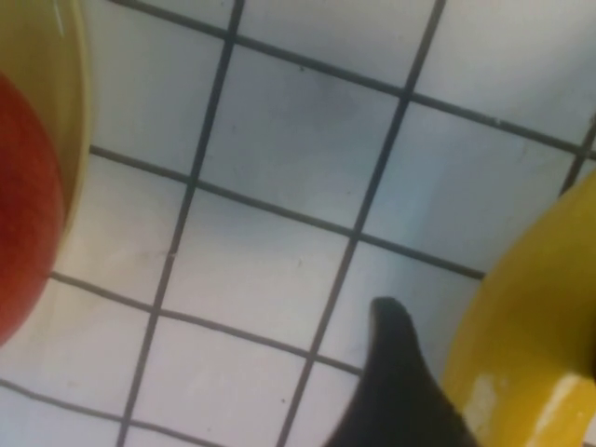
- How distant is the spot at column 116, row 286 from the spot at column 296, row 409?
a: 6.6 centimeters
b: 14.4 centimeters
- a
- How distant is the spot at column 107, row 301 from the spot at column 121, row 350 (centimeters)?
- 1.6 centimeters
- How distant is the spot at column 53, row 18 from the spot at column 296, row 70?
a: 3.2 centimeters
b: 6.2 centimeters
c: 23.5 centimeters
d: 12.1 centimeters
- b
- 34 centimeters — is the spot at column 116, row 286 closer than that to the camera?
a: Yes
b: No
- a
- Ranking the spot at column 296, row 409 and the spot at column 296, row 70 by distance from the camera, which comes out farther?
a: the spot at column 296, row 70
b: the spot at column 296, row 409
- b
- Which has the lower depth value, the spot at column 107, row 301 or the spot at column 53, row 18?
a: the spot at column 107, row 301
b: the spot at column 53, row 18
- b
